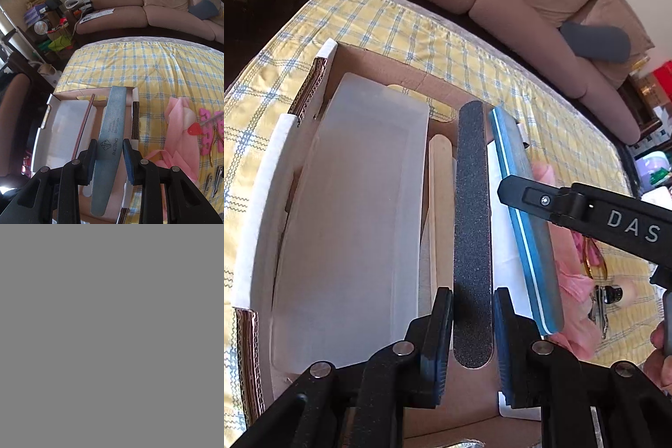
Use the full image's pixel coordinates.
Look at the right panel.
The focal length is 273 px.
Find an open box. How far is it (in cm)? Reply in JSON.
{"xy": [252, 226], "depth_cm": 7.7}
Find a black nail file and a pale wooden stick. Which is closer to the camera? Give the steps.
Black nail file: at (472, 217), depth ~ 13.8 cm
Pale wooden stick: at (439, 190), depth ~ 20.4 cm
Depths: 13.8 < 20.4
Answer: black nail file
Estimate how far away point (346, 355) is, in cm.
9.8
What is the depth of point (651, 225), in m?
0.075
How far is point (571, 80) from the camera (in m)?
0.957
